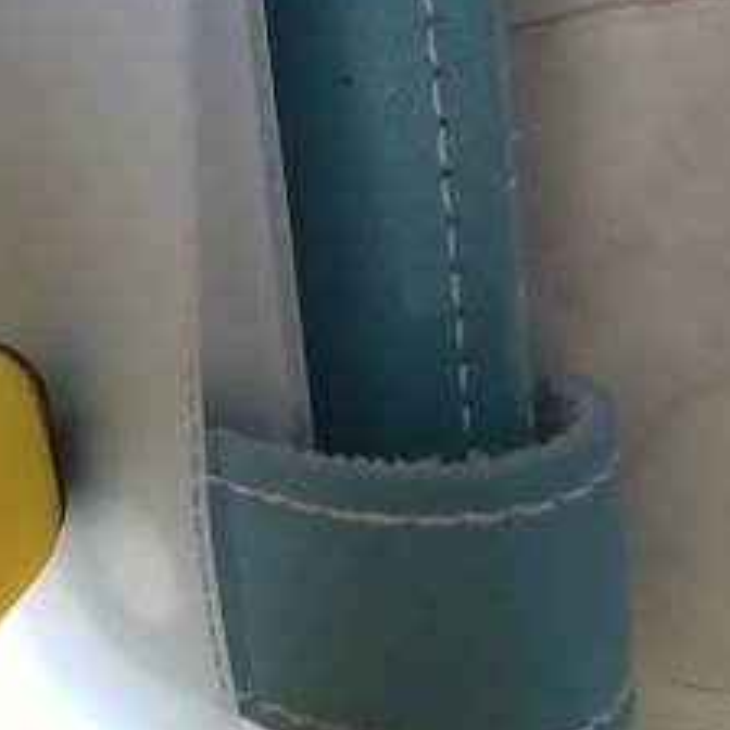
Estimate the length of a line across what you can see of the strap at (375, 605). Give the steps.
True size ≈ 2.7 cm
Edge pixels: (226, 627), (622, 569)
Size in pixels = √((622 - 226)² + (627 - 569)²) = 400 px
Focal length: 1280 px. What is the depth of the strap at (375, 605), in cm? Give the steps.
Depth = focal length × true size / size in pixels = 1280 × 2.7 / 400 = 8.6 cm
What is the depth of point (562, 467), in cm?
7.6
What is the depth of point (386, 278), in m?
0.08
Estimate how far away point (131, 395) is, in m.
0.09
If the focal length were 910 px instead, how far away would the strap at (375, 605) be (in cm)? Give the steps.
Depth = focal length × true size / size in pixels = 910 × 2.7 / 400 = 6.1 cm
